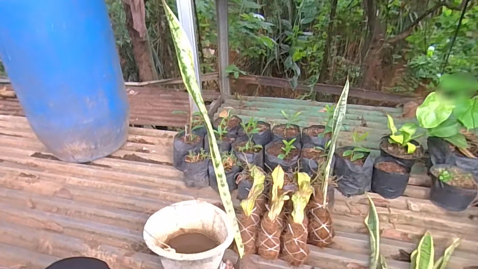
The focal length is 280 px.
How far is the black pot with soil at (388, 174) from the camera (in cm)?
117.9
